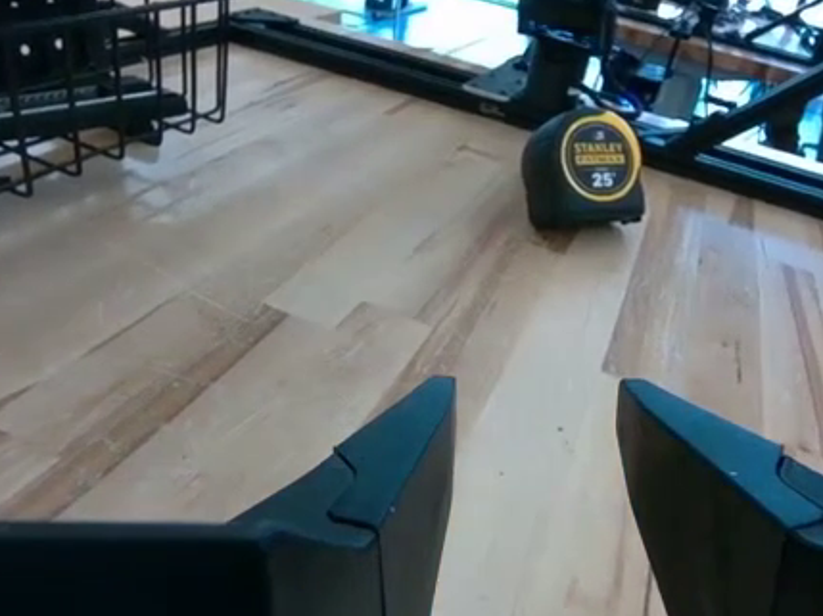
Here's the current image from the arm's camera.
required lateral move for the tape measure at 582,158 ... Right
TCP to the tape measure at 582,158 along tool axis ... 0.337 m
